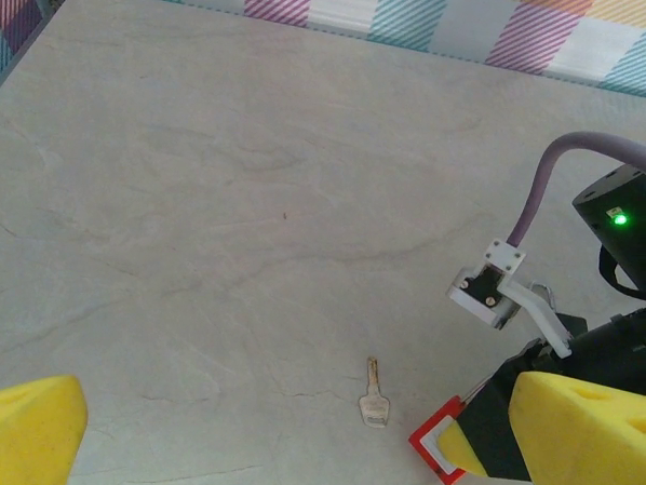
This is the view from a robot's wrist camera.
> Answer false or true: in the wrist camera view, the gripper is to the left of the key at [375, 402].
true
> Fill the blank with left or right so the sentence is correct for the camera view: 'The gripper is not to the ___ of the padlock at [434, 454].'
right
